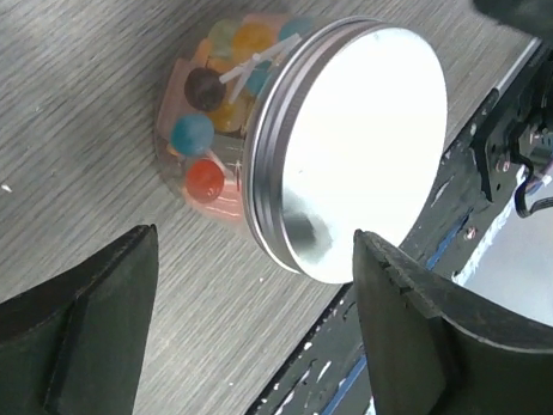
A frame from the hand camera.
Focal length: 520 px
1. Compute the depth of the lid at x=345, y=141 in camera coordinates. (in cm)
14.9 centimeters
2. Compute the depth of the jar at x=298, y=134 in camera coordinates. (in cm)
13.4 centimeters
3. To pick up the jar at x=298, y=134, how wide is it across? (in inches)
2.7 inches
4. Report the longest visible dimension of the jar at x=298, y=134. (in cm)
10.0 centimeters
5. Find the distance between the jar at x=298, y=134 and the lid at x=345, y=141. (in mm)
21 millimeters
